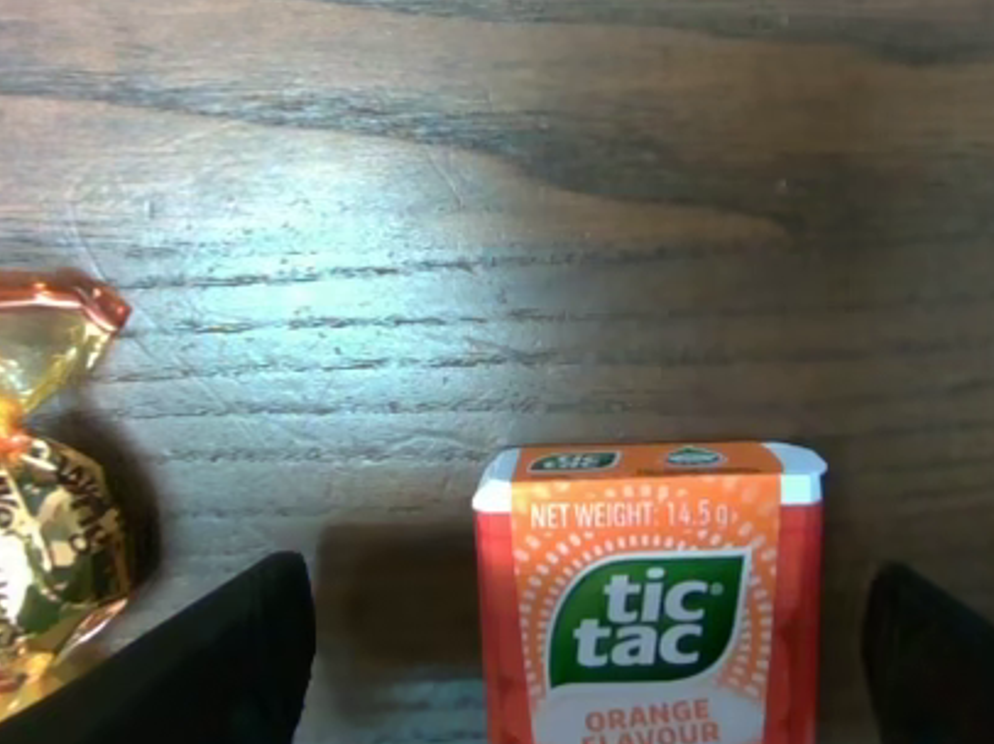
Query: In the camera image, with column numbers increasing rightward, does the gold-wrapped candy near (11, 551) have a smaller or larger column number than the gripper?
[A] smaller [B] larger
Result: A
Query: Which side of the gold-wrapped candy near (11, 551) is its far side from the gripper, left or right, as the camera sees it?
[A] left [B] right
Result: A
